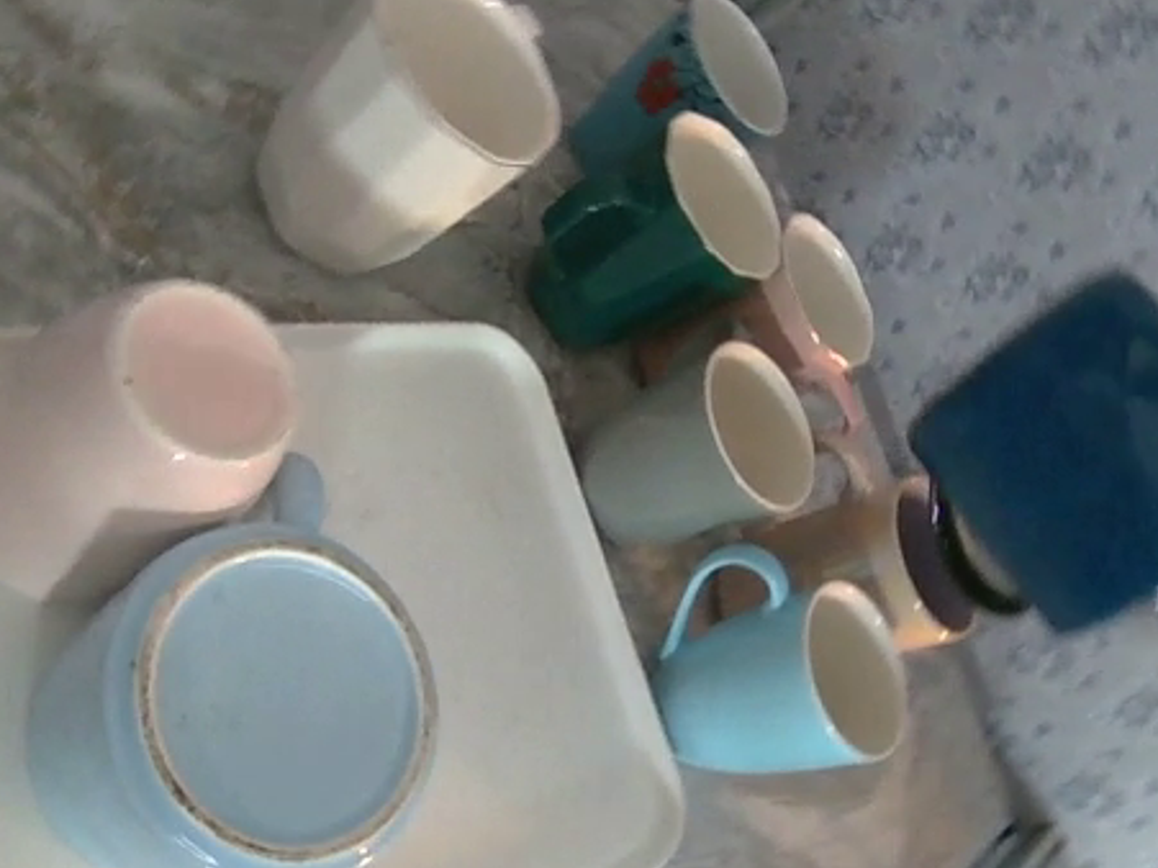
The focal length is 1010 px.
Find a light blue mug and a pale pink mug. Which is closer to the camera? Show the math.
Light blue mug: pixel (792, 684), depth: about 43.5 cm
Pale pink mug: pixel (137, 425), depth: about 24.9 cm
Compare the depths: 24.9 < 43.5
Closer: pale pink mug
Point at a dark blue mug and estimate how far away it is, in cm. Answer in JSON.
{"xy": [1105, 458], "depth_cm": 29.2}
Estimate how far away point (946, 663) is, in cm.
75.2
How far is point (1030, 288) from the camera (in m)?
0.753
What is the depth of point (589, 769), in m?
0.466
